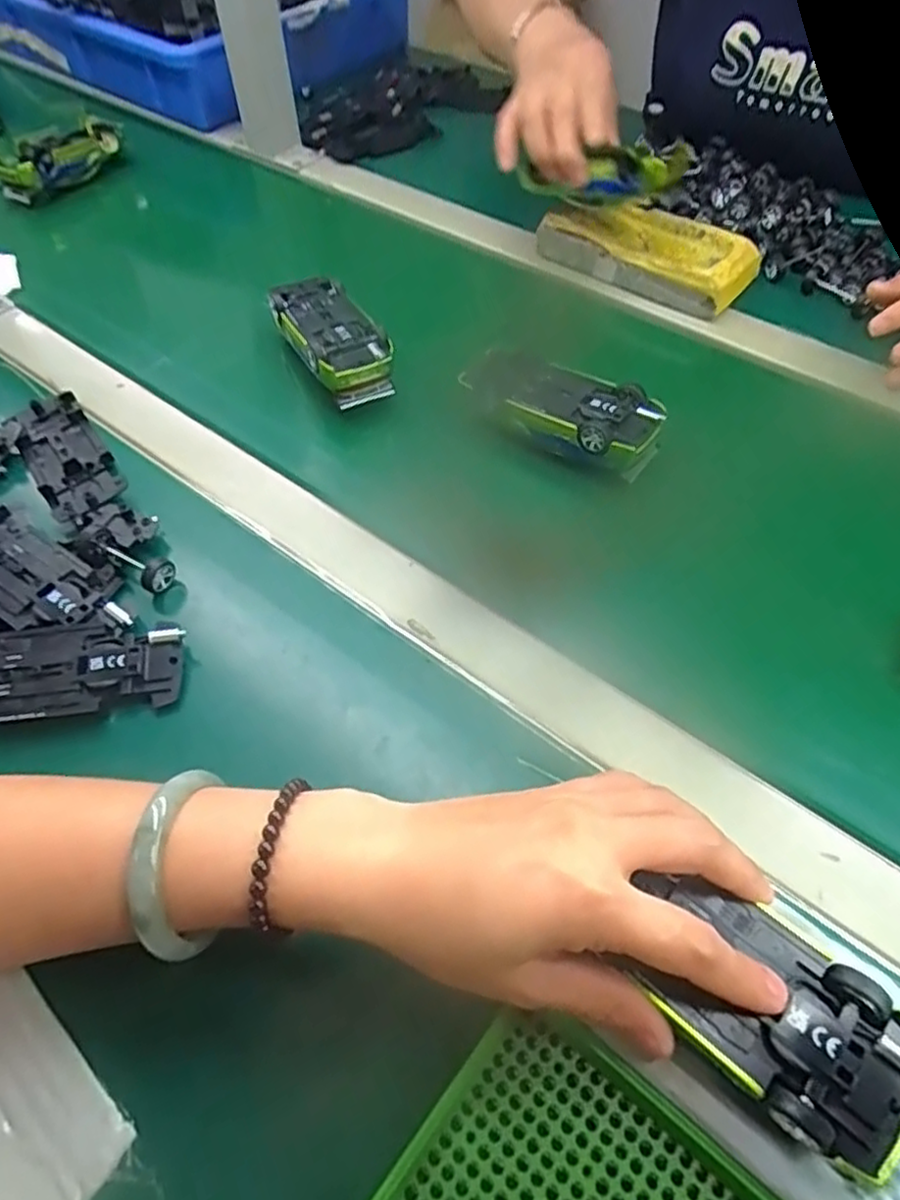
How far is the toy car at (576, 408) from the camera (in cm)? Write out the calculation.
Endpoints: (458, 375), (658, 448)
Actual size: about 13.6 cm
Size in pixels = sqrt((658 - 458)^2 + (448 - 375)^2) = 213 px
Focal length: about 690 px
Distance from the camera = focal length * actual size / size in pixels = 690 * 13.6 / 213 = 44.1 cm
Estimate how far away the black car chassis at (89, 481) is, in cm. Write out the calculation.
Endpoints: (33, 400), (133, 552)
Actual size: about 11.4 cm
Size in pixels = sqrt((133 - 33)^2 + (552 - 400)^2) = 182 px
Distance from the camera = focal length * actual size / size in pixels = 690 * 11.4 / 182 = 43.2 cm
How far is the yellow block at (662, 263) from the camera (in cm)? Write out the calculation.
Endpoints: (545, 213), (749, 287)
Actual size: about 17.7 cm
Size in pixels = sqrt((749 - 545)^2 + (287 - 213)^2) = 217 px
Distance from the camera = focal length * actual size / size in pixels = 690 * 17.7 / 217 = 56.3 cm
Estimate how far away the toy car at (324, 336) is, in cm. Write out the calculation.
Endpoints: (291, 283), (384, 398)
Actual size: about 10.6 cm
Size in pixels = sqrt((384 - 291)^2 + (398 - 283)^2) = 148 px
Distance from the camera = focal length * actual size / size in pixels = 690 * 10.6 / 148 = 49.4 cm
